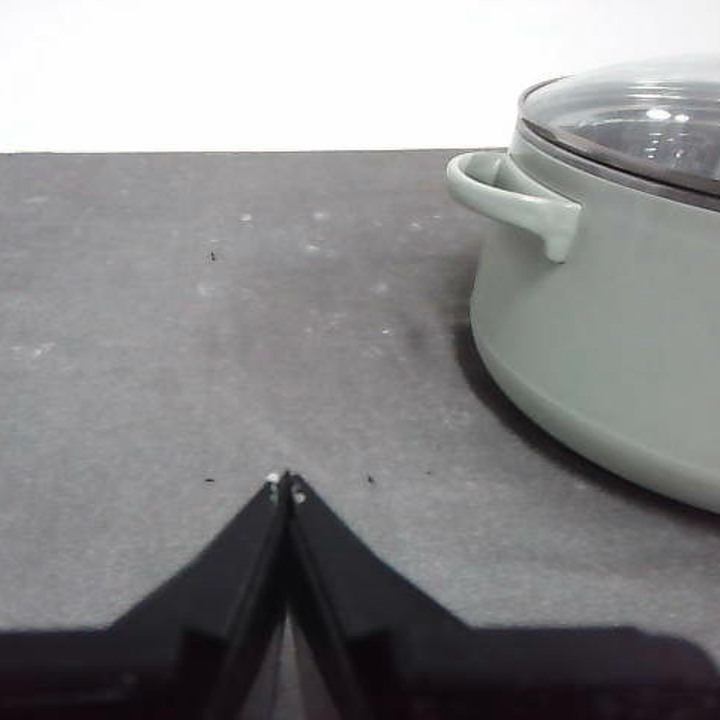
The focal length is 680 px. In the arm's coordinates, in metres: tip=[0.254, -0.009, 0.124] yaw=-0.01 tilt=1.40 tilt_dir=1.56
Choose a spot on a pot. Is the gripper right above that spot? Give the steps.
Pot: at (620, 332)
Going straight down, the gripper lands: below the image
Offset right in the image ≈ 0.129 m
Offset up in the image ≈ 0.131 m
Image right, in the arm's axes = (cos(yaw), sin(yaw)) = (cos(-0.01), sin(-0.01)) = (1.000, -0.010)
Image up, in the arm's axes = (-sin(yaw), cos(yaw)) = (0.010, 1.000)
Move = offset right × image right + offset up × image up = 0.129 × (1.000, -0.010) + 0.131 × (0.010, 1.000) = (0.130, 0.130) m
Target = tip + move = (0.254, -0.009) + (0.130, 0.130) = (0.384, 0.121) m
Length of the move = √(0.130² + 0.130²) = 0.184 m
Lined up (within 0.02 m)? 0.184 ≥ 0.02, so no
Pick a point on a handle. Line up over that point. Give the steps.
Handle: at (518, 203)
Going straight down, the gripper lands: below the image
Offset right in the image ≈ 0.090 m
Offset up in the image ≈ 0.161 m
Image right, in the arm's axes = (cos(yaw), sin(yaw)) = (cos(-0.01), sin(-0.01)) = (1.000, -0.010)
Image up, in the arm's axes = (-sin(yaw), cos(yaw)) = (0.010, 1.000)
Move = offset right × image right + offset up × image up = 0.090 × (1.000, -0.010) + 0.161 × (0.010, 1.000) = (0.092, 0.160) m
Target = tip + move = (0.254, -0.009) + (0.092, 0.160) = (0.346, 0.151) m
Length of the move = √(0.092² + 0.160²) = 0.185 m
Lined up already (within 0.02 m)? 0.185 ≥ 0.02, so no
